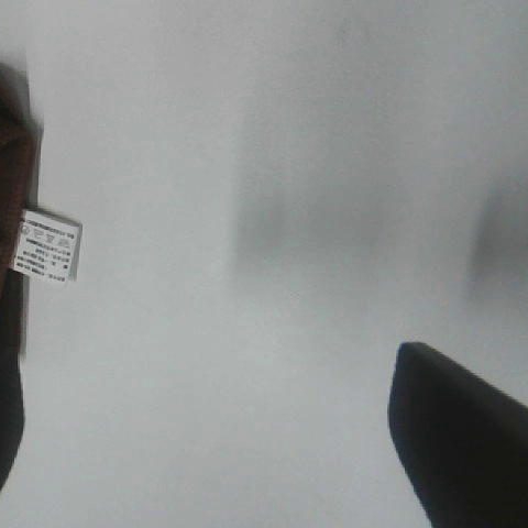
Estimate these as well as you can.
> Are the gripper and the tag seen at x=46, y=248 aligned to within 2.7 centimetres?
No.
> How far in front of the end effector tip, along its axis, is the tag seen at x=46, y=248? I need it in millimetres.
Approximately 108 millimetres.
